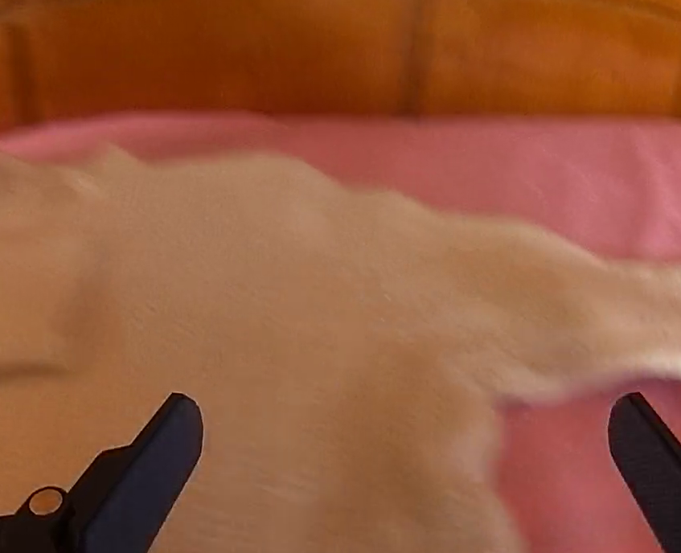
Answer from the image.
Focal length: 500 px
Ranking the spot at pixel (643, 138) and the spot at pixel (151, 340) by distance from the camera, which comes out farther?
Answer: the spot at pixel (643, 138)
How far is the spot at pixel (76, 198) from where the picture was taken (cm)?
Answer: about 29.8 cm
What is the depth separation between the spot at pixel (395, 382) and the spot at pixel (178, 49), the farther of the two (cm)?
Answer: about 21.3 cm
